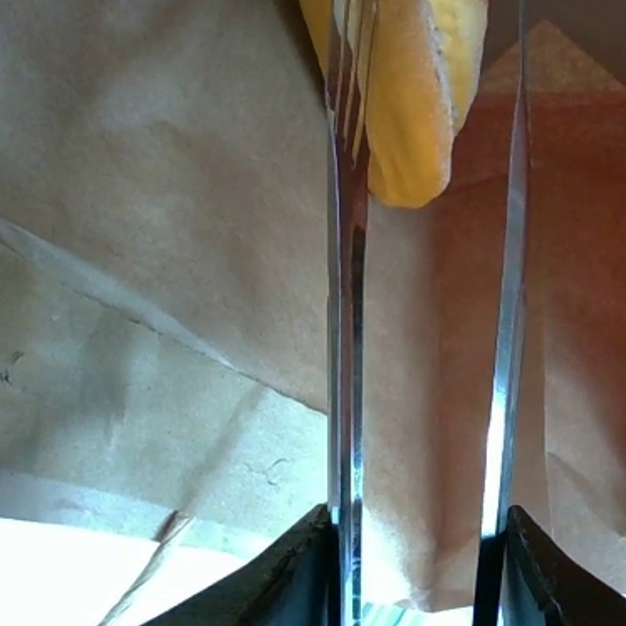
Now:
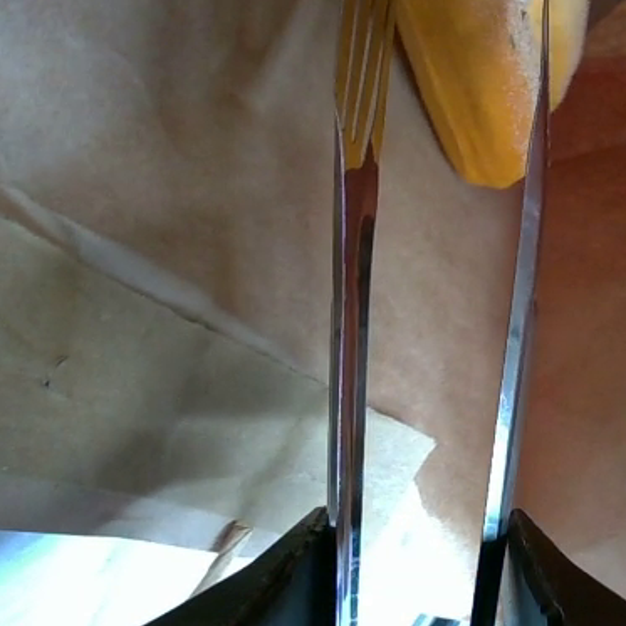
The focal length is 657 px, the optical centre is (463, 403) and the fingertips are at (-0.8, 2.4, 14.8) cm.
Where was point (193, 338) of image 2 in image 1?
[136, 338]
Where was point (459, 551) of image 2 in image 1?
[387, 539]
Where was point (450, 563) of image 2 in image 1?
[380, 550]
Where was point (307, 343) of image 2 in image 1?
[242, 344]
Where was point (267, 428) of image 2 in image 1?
[205, 422]
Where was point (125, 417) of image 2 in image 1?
[74, 410]
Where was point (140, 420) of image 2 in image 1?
[87, 414]
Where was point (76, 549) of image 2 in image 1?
[27, 536]
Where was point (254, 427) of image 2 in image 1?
[193, 421]
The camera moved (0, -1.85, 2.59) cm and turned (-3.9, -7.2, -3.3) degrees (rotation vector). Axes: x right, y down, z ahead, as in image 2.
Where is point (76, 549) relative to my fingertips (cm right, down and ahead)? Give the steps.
Match in image 1: (27, 536)
Lens distortion: small
Without the rotation = (27, 536) rotated by (3.9, 7.2, 3.3) degrees = (136, 461)
Shift in y = 461 - 549 = -88 px
Pixels from centre = 461 - 403 = 58 px
Depth = (focal length * move down - pixels from centre * move ahead) / shift = (657 * (-1.85) - 58 * 2.59) / (-88) = (-1215.45 - 150.22) / (-88) = -1365.67 / (-88) = 15.5 cm
Right of the camera = (x - centre x) * depth / focal length = (76 - 463) * 15.5 / 657 = -9.1 cm
Down from the camera = (y - centre y) * depth / focal length = (549 - 403) * 15.5 / 657 = 3.4 cm
Offset = (right, down, depth) - fingertips = (-9.1, 3.4, 15.5) - (-0.8, 2.4, 14.8) = (-8.3, 1.0, 0.7) cm
Would the fingertips close on that exact spot? no
